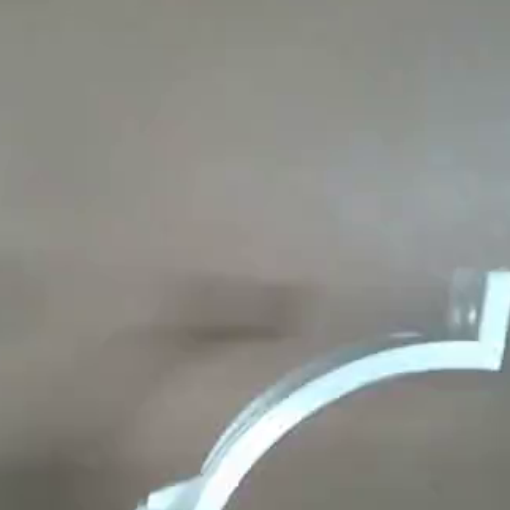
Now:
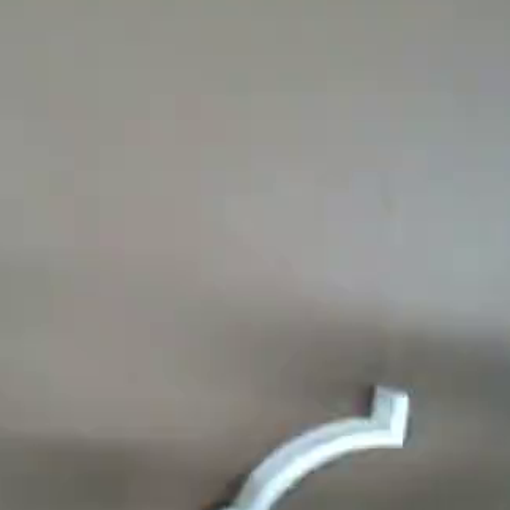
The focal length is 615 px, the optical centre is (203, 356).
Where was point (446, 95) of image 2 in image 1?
out of view
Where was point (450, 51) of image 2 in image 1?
out of view
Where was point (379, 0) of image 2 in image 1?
out of view
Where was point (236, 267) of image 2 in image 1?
[165, 119]
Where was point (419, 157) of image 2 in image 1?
out of view
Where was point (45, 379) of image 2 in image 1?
out of view
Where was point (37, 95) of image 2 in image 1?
out of view
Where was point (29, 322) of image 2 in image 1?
out of view
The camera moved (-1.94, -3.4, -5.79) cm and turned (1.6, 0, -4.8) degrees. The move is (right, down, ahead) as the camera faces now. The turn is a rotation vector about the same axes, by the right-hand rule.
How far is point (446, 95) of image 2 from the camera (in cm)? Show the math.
In image 1: out of view, so can't triangulate
Estimated depth ≈ 25.3 cm
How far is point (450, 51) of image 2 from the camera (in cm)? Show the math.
In image 1: out of view, so can't triangulate
Estimated depth ≈ 25.0 cm
